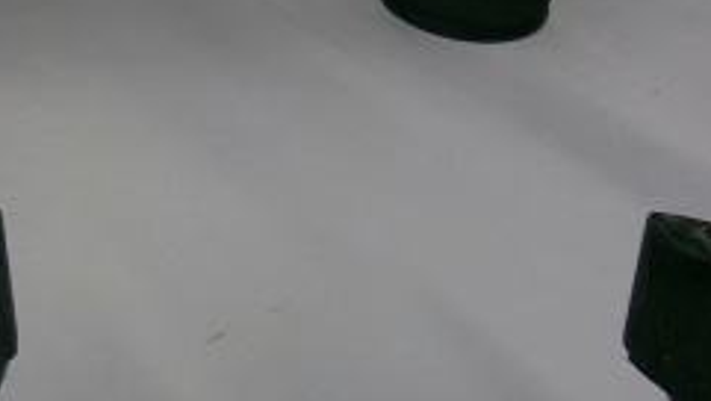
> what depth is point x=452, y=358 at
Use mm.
178 millimetres
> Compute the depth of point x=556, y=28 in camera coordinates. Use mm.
321 millimetres
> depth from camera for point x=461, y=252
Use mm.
206 millimetres
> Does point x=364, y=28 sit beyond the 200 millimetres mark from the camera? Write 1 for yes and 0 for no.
1
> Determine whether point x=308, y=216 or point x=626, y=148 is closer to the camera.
point x=308, y=216
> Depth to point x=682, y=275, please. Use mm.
85 millimetres
